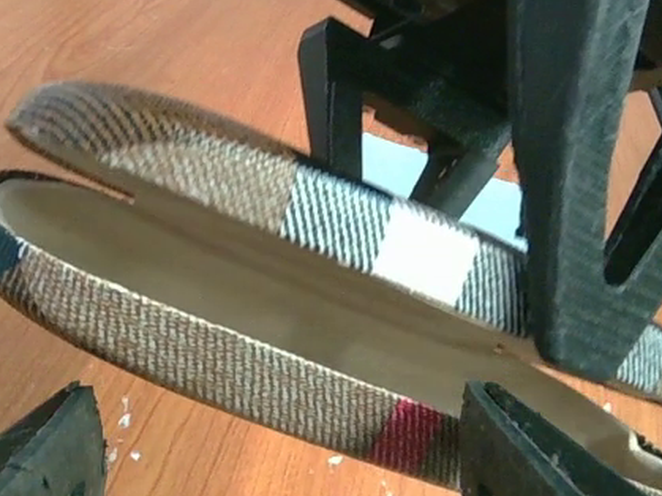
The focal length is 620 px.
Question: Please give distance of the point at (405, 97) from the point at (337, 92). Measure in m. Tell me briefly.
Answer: ~0.020 meters

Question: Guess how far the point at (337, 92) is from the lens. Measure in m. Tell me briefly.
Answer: Somewhere near 0.154 meters.

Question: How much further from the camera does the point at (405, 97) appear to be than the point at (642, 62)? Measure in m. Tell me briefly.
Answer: By about 0.038 meters.

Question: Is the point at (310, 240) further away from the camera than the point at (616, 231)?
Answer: No.

